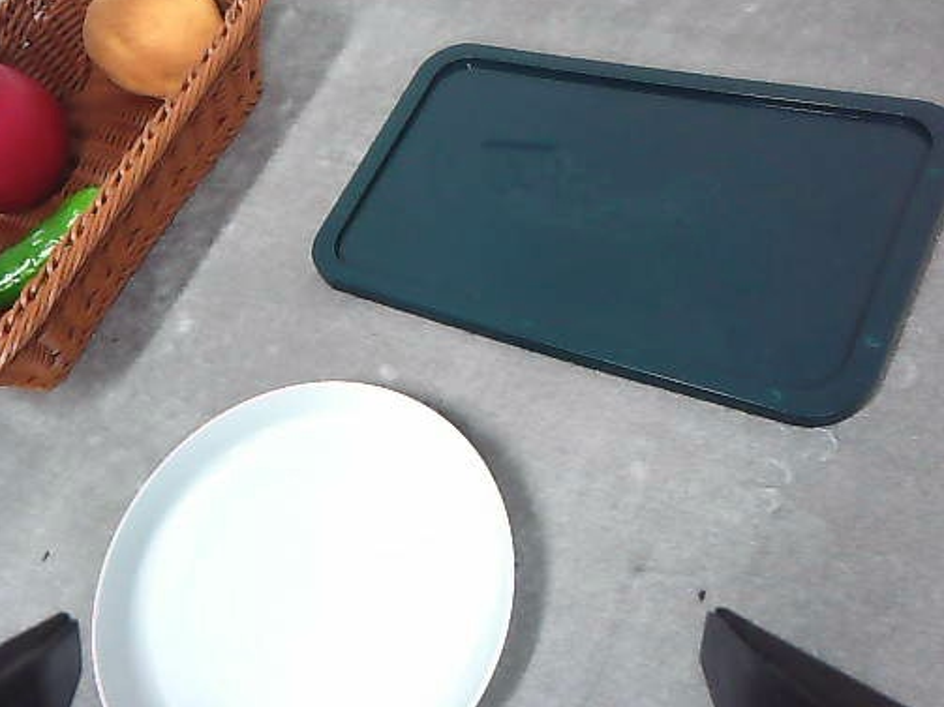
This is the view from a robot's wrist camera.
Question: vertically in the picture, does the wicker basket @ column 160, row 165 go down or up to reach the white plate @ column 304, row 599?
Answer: down

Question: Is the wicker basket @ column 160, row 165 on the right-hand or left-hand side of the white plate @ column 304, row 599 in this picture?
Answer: left

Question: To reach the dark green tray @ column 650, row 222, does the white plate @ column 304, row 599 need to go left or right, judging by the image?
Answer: right

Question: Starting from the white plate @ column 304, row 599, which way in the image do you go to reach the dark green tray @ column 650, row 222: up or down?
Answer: up

